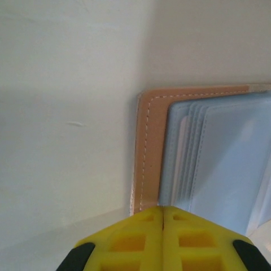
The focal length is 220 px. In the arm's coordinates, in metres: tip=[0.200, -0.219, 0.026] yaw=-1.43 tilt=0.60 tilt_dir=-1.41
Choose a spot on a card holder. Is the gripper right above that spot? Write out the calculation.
Card holder: at (148, 147)
Going straight down, the gripper lands at: (150, 202)
Offset right in the picture ~ -0.003 m
Offset up in the picture ~ 0.032 m
Picture right, in the arm's axes = (cos(yaw), sin(yaw)) = (cos(-1.43), sin(-1.43)) = (0.140, -0.990)
Picture up, in the arm's axes = (-sin(yaw), cos(yaw)) = (0.990, 0.140)
Move = offset right * picture right + offset up * picture up = -0.003 * (0.140, -0.990) + 0.032 * (0.990, 0.140) = (0.031, 0.007) m
Goal = tip + move = (0.200, -0.219) + (0.031, 0.007) = (0.231, -0.212) m
Distance to move = sqrt(0.031**2 + 0.007**2) = 0.032 m
Lined up (within 0.02 m)? 0.032 >= 0.02, so no
